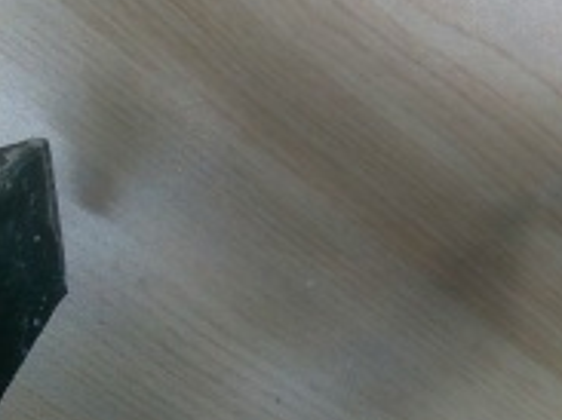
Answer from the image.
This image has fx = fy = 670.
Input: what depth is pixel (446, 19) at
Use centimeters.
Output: 9.8 cm
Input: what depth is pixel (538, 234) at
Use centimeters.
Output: 11.2 cm
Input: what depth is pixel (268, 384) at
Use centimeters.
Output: 12.4 cm
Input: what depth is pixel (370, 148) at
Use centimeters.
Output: 10.6 cm
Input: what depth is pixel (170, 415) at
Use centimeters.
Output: 12.7 cm
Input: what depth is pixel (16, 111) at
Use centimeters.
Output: 10.4 cm
